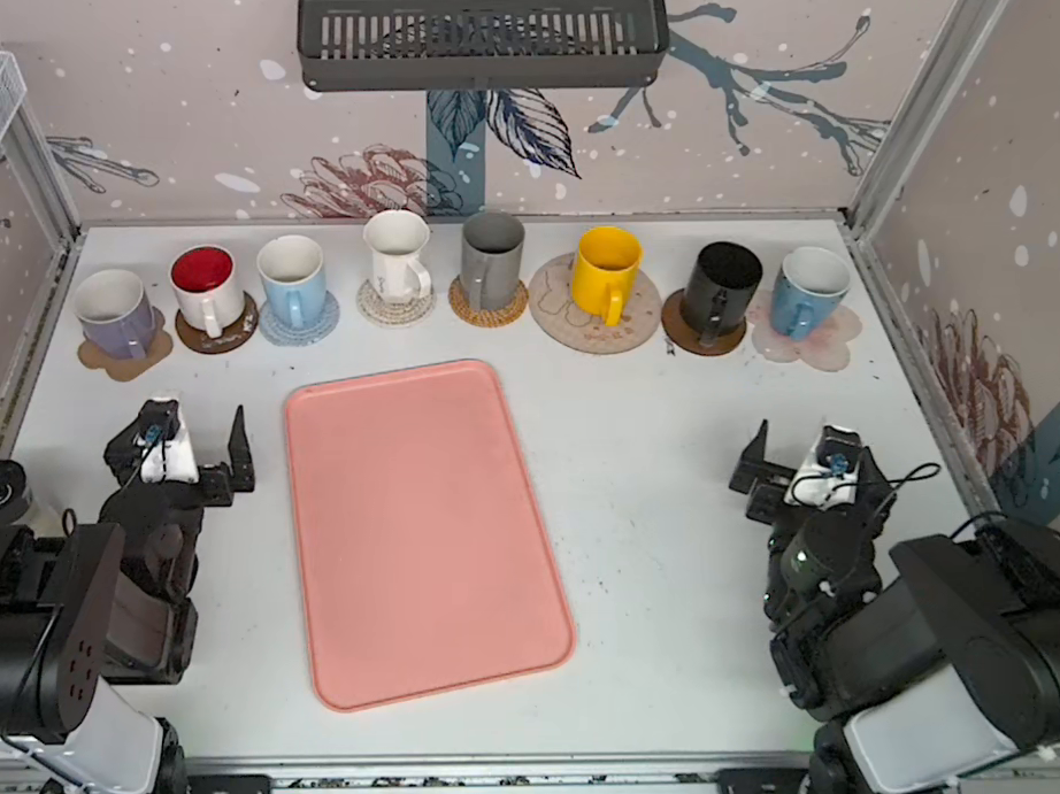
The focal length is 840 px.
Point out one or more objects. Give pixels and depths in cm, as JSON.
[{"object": "brown round wooden coaster", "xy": [674, 315], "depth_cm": 111.3}, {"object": "white faceted mug", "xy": [394, 239], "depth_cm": 109.2}, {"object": "black mug", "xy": [723, 279], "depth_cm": 103.0}, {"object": "yellow mug", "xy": [605, 274], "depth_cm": 105.8}, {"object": "white blue handled mug", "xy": [809, 284], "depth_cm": 104.7}, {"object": "grey mug", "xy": [492, 245], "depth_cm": 106.3}]
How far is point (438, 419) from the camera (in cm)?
102.0
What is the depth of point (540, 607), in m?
0.878
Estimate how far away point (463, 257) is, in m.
1.082
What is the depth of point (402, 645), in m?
0.840
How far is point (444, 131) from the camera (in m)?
1.174
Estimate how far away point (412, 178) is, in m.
1.228
